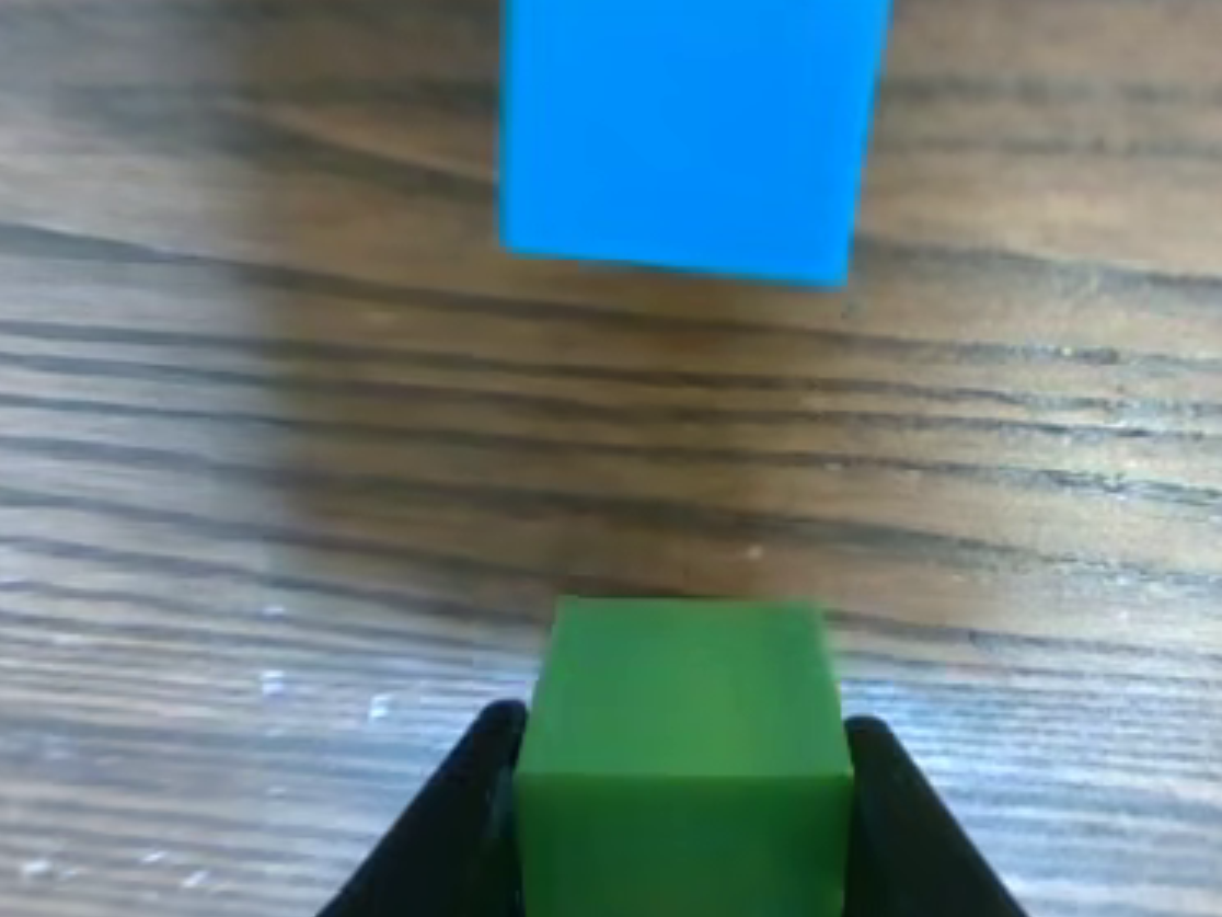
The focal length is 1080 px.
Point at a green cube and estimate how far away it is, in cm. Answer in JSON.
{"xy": [688, 760], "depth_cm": 8.1}
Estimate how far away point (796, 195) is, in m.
0.077
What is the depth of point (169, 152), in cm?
10.5
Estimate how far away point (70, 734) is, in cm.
13.1
